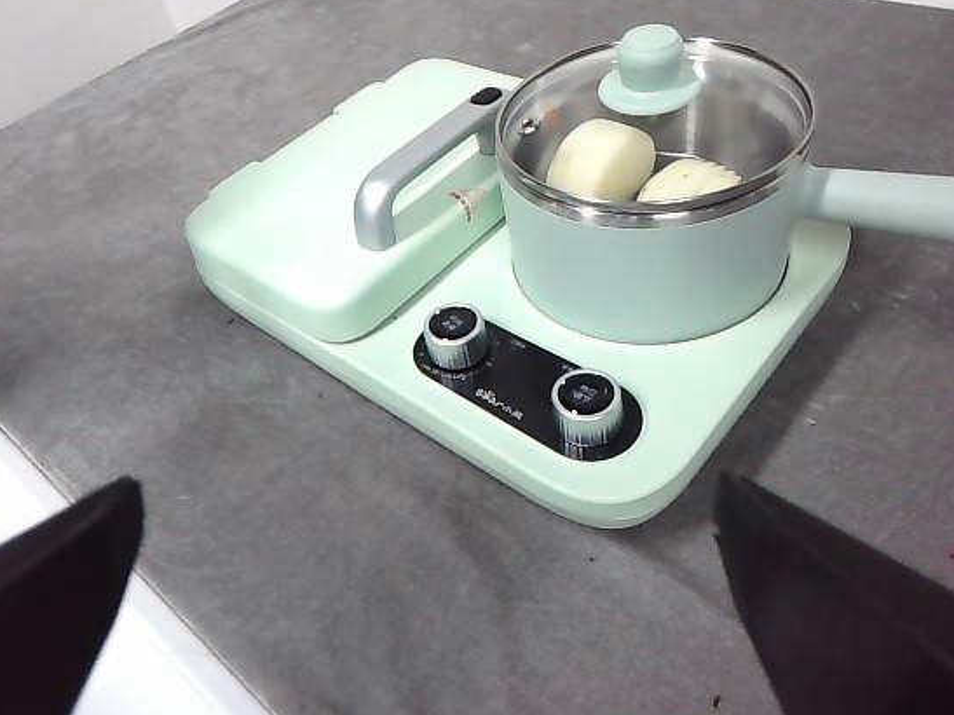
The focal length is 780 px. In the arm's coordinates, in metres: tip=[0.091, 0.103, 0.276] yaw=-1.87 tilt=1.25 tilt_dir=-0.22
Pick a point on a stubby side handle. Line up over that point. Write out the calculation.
Stubby side handle: at (473, 117)
Where the gripper would land: below the image
Error right in the image ≈ 0.000 m
Error up in the image ≈ 0.362 m
Image right, in the arm's axes = (cos(yaw), sin(yaw)) = (cos(-1.87), sin(-1.87)) = (-0.295, -0.956)
Image up, in the arm's axes = (-sin(yaw), cos(yaw)) = (0.956, -0.295)
Move = error right · image right + error up · image up = 0.000 · (-0.295, -0.956) + 0.362 · (0.956, -0.295) = (0.346, -0.107) m
New position = tip + move = (0.091, 0.103) + (0.346, -0.107) = (0.437, -0.004) m
Length of the move = √(0.346² + (-0.107)²) = 0.362 m
Already lined up (within 0.02 m)? 0.362 ≥ 0.02, so no
